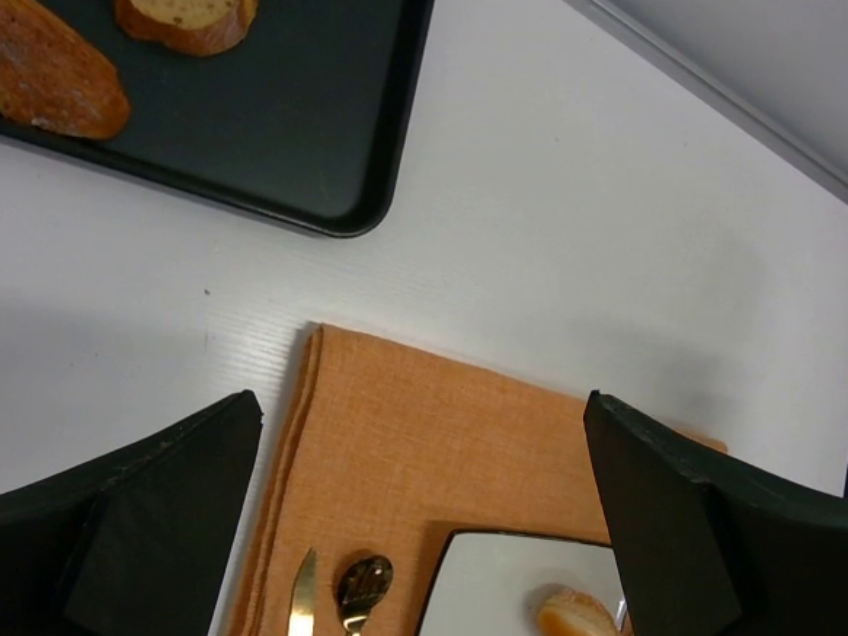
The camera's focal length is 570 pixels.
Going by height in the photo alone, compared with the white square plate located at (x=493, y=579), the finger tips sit higher.
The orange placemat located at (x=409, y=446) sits 40.5cm from the camera.
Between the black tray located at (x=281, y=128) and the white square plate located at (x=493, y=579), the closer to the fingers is the black tray.
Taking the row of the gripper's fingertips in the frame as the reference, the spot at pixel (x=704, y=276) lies above it.
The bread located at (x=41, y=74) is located 28.7cm from the end effector's fingertips.
